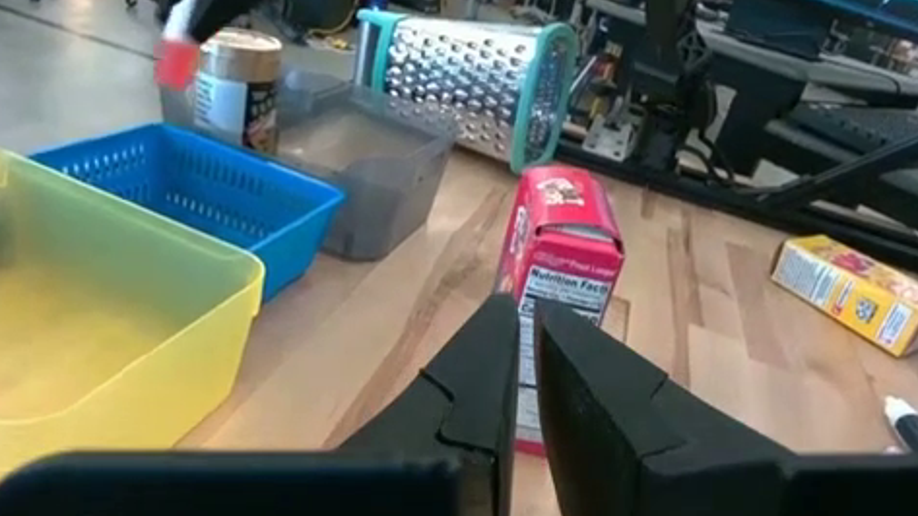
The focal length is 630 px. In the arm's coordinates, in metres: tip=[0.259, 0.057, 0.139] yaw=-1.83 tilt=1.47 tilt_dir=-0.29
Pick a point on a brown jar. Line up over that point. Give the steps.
Brown jar: at (239, 88)
Going straight down, the gripper lands: below the image
Gap right in the image ≈ -0.159 m
Gap up in the image ≈ 0.349 m
Image right, in the arm's axes = (cos(yaw), sin(yaw)) = (cos(-1.83), sin(-1.83)) = (-0.256, -0.967)
Image up, in the arm's axes = (-sin(yaw), cos(yaw)) = (0.967, -0.256)
Move = gap right * image right + gap up * image up = -0.159 * (-0.256, -0.967) + 0.349 * (0.967, -0.256) = (0.378, 0.064) m
Goal = tip + move = (0.259, 0.057) + (0.378, 0.064) = (0.637, 0.121) m
Length of the move = sqrt(0.378^2 + 0.064^2) = 0.383 m
Already lined up (within 0.02 m)? 0.383 >= 0.02, so no
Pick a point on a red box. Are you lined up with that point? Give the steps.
Red box: at (561, 278)
Going straight down, the gripper lands: below the image
Gap right in the image ≈ 0.048 m
Gap up in the image ≈ 0.148 m
Image right, in the arm's axes = (cos(yaw), sin(yaw)) = (cos(-1.83), sin(-1.83)) = (-0.256, -0.967)
Image up, in the arm's axes = (-sin(yaw), cos(yaw)) = (0.967, -0.256)
Move = gap right * image right + gap up * image up = 0.048 * (-0.256, -0.967) + 0.148 * (0.967, -0.256) = (0.131, -0.084) m
Goal = tip + move = (0.259, 0.057) + (0.131, -0.084) = (0.390, -0.027) m
Length of the move = sqrt(0.131^2 + (-0.084)^2) = 0.156 m
Lined up (within 0.02 m)? 0.156 >= 0.02, so no
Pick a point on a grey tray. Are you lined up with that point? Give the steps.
Grey tray: at (367, 167)
Going straight down, the gripper lands: below the image
Gap right in the image ≈ -0.056 m
Gap up in the image ≈ 0.303 m
Image right, in the arm's axes = (cos(yaw), sin(yaw)) = (cos(-1.83), sin(-1.83)) = (-0.256, -0.967)
Image up, in the arm's axes = (-sin(yaw), cos(yaw)) = (0.967, -0.256)
Move = gap right * image right + gap up * image up = -0.056 * (-0.256, -0.967) + 0.303 * (0.967, -0.256) = (0.307, -0.023) m
Goal = tip + move = (0.259, 0.057) + (0.307, -0.023) = (0.566, 0.034) m
Length of the move = sqrt(0.307^2 + (-0.023)^2) = 0.308 m
Lined up (within 0.02 m)? 0.308 >= 0.02, so no
